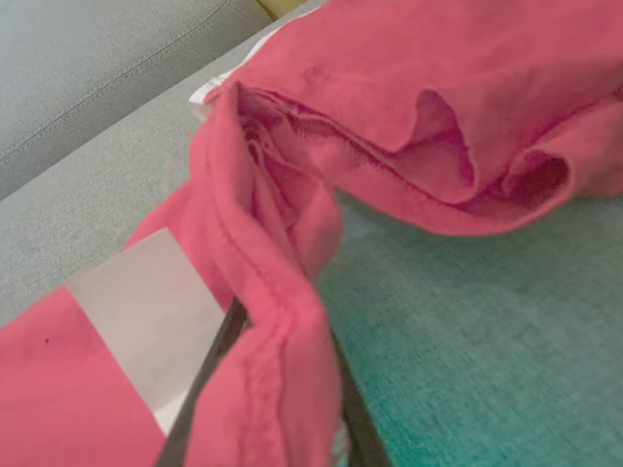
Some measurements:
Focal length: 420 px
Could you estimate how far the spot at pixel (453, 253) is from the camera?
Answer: I'd estimate 5.5 inches.
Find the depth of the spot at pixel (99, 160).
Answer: Estimated at 10.6 inches.
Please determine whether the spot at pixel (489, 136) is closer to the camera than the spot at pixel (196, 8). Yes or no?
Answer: yes
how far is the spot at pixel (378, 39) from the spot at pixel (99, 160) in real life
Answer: I'd say 7.9 inches.
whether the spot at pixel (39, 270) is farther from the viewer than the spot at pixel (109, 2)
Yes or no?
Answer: no
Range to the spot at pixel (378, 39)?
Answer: Maybe 6.1 inches.
